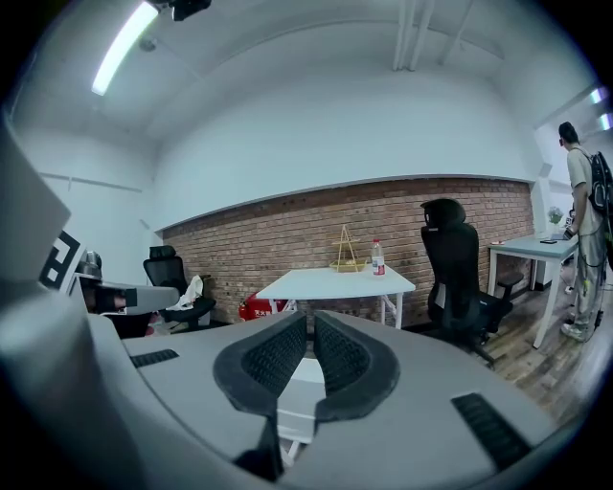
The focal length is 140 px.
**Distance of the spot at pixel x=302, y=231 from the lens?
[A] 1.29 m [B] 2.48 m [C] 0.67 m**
[A] 1.29 m

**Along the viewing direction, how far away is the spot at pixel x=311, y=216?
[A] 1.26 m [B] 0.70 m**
[A] 1.26 m

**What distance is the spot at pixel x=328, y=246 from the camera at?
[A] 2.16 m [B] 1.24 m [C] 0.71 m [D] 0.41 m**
[B] 1.24 m

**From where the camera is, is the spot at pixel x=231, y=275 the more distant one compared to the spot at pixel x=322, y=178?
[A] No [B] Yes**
[B] Yes

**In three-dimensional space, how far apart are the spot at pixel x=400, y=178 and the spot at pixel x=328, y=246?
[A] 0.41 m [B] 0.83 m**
[B] 0.83 m

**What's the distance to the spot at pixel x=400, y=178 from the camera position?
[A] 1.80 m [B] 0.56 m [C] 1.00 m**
[C] 1.00 m

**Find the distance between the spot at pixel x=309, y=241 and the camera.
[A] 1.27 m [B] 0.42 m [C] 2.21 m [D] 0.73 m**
[A] 1.27 m

